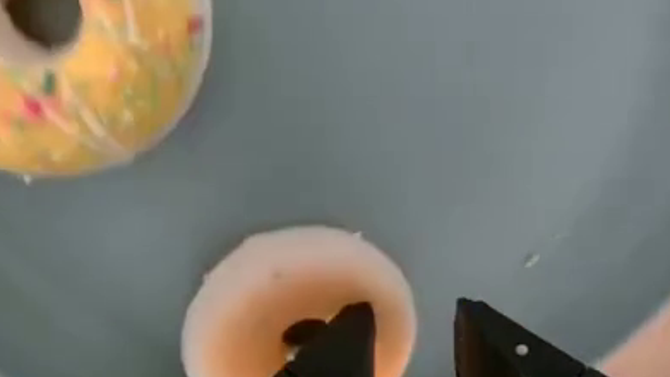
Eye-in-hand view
point [244, 314] camera range ... 10.3cm
point [149, 117] depth from viewpoint ... 8.9cm
point [520, 29] depth from viewpoint ... 11.5cm
range to point [460, 29] ... 11.4cm
range to point [388, 95] ... 11.6cm
